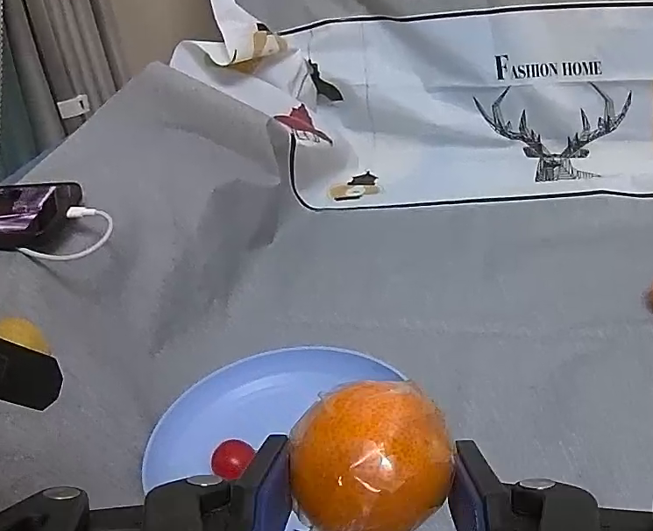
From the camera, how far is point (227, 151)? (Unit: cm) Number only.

64.1

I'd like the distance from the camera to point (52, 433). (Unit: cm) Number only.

39.9

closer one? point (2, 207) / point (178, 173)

point (2, 207)

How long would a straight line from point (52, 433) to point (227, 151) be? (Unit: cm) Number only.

33.9

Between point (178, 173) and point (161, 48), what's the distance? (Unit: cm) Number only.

67.5

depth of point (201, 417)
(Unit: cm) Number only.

47.3

